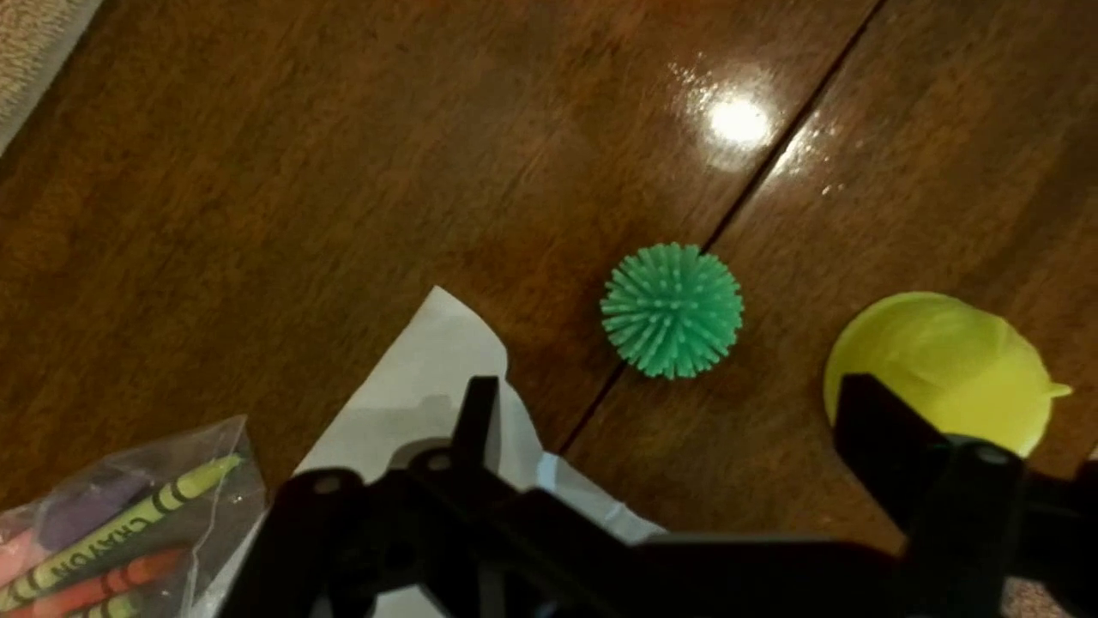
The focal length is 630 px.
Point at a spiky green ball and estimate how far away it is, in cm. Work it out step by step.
Location: (673, 311)
Endpoints: (666, 243), (678, 378)
Size in pixels = sqrt((678 - 666)**2 + (378 - 243)**2) = 136 px
True size ~ 3.6 cm
Depth = focal length * true size / size in pixels = 630 * 3.6 / 136 = 16.7 cm
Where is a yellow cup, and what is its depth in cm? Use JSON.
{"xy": [952, 343], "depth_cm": 16.7}
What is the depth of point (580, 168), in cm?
19.1
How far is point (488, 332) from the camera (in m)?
0.19
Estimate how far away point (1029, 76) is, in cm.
19.0
